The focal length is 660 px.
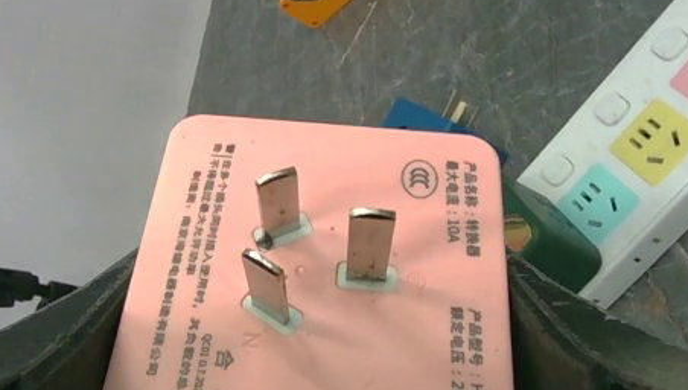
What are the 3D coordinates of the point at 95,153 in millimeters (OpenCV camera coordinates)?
(-291, -49, 758)

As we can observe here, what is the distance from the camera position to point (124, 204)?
772mm

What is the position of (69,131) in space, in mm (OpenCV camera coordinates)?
(-315, -73, 742)

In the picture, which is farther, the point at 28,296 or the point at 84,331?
the point at 28,296

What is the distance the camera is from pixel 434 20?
0.515 meters

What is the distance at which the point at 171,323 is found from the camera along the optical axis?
0.329ft

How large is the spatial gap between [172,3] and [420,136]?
0.812 m

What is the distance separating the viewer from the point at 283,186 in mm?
100

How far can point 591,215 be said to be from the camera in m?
0.333

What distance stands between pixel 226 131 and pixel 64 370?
0.050m

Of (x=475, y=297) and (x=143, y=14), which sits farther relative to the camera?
(x=143, y=14)

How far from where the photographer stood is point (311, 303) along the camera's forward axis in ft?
0.335

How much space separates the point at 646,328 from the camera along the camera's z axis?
1.078 feet

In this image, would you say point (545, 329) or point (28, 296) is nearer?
point (545, 329)

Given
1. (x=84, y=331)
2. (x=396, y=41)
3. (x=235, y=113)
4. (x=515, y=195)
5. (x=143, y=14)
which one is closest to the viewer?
(x=84, y=331)

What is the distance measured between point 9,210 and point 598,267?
60.3cm

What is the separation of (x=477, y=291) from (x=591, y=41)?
340mm

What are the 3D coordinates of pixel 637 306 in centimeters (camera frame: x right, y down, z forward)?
(14.6, 5.6, 33.5)

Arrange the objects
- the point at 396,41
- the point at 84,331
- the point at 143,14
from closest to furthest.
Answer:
the point at 84,331 < the point at 396,41 < the point at 143,14

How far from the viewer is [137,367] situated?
97mm

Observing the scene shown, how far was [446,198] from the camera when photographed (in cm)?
11.3

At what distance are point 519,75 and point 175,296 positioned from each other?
37.3 cm

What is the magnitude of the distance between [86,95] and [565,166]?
596 millimetres
